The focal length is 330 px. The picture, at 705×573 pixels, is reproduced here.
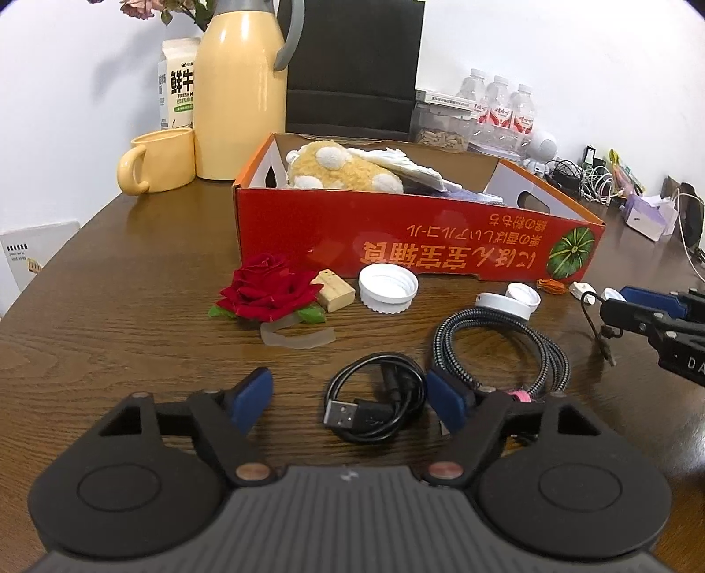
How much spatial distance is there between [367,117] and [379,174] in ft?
1.125

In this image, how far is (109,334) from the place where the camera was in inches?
6.93

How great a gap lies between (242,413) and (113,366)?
0.376 ft

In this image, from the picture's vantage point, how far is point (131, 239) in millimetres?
278

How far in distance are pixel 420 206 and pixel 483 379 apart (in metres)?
0.119

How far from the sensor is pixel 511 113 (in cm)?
58.8

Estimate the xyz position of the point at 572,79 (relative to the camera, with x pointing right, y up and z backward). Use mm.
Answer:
(569, 552, -563)

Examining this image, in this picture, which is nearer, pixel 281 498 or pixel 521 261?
pixel 281 498

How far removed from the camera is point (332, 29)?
16.77 inches

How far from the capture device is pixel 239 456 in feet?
0.211

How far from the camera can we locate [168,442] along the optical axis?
0.126 m

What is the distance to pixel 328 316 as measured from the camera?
21.3 cm

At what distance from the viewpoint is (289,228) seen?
8.48 inches

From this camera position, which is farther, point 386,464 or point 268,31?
point 268,31

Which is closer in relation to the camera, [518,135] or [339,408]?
[339,408]

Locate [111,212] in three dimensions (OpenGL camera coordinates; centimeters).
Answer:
(-30.7, 10.5, -33.0)

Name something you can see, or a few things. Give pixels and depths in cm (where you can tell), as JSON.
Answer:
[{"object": "plush toy", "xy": [339, 168], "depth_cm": 25.1}, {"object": "small coiled black USB cable", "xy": [374, 403]}]

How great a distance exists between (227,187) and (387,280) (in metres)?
0.290
